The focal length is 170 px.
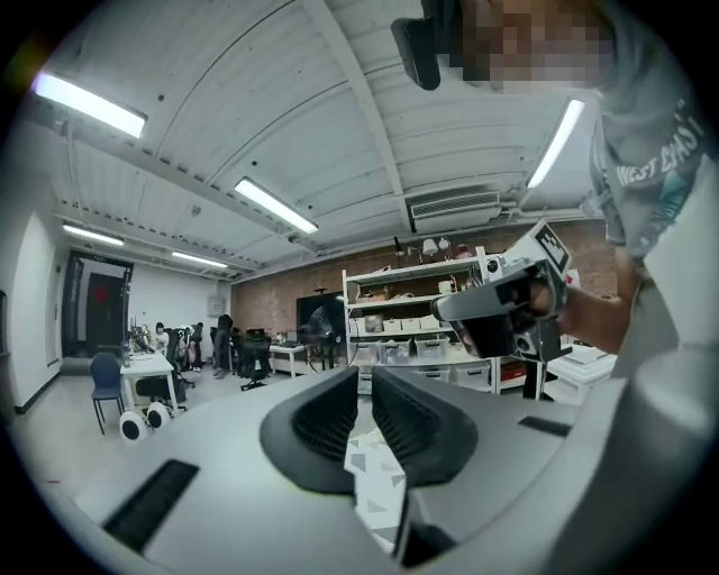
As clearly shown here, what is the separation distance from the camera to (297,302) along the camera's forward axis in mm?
3220

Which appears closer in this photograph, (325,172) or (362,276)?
(325,172)

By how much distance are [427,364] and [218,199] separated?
11.107 feet

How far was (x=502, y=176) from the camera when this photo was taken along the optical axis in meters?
1.67

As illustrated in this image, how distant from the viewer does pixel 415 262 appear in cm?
273.2

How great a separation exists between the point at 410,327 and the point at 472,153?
229.1 centimetres

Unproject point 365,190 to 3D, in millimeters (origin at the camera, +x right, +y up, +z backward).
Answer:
(50, 1295, -2116)

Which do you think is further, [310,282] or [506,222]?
[310,282]

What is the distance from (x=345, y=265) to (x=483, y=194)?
266.7cm

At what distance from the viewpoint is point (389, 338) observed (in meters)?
2.53

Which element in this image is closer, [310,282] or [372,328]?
[372,328]

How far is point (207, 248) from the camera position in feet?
9.68

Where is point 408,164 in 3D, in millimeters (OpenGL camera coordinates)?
(542, 1419, -1696)

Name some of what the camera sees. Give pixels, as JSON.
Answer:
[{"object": "tablecloth", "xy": [375, 483]}]

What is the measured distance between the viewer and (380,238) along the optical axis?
10.298 ft

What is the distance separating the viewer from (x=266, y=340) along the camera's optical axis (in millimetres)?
2550

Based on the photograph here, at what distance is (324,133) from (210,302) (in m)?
5.12

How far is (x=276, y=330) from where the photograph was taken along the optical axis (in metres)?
3.77
